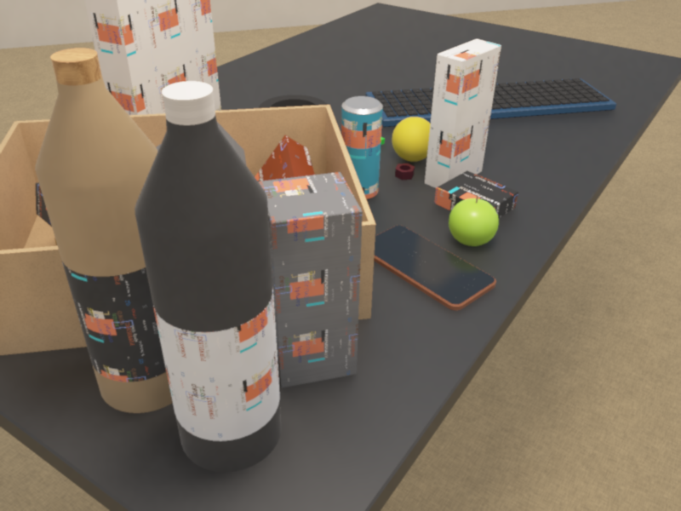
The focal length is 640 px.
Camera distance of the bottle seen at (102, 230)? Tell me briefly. 47.0 cm or so.
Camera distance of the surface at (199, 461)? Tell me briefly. 53.3 cm or so.
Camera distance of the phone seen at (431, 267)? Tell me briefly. 75.6 cm or so.
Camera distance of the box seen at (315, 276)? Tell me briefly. 54.4 cm or so.
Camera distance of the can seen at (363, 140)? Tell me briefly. 83.7 cm or so.
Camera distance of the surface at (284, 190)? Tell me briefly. 54.4 cm or so.
